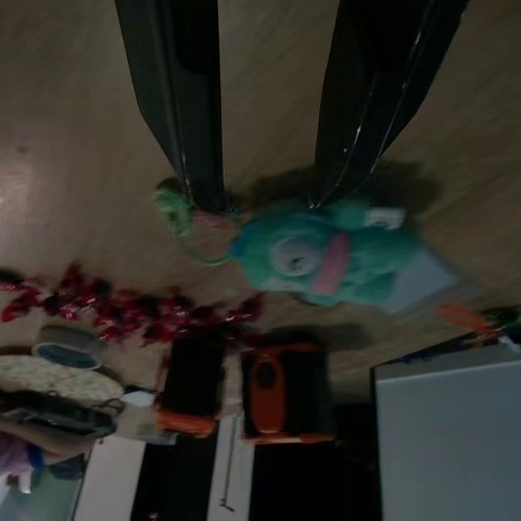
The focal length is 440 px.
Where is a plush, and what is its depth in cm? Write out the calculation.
Pixel: (330, 255)
Opposite edges: (232, 254), (418, 250)
Span in pixels = sqrt((418 - 232)^2 + (254 - 250)^2) = 186 px
Physical span ≈ 10.2 cm
Distance from the camera = focal length * physical span / span in pixels = 440 * 10.2 / 186 = 24.1 cm
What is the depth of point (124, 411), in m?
0.782
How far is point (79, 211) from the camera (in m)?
0.292
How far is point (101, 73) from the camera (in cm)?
19.9
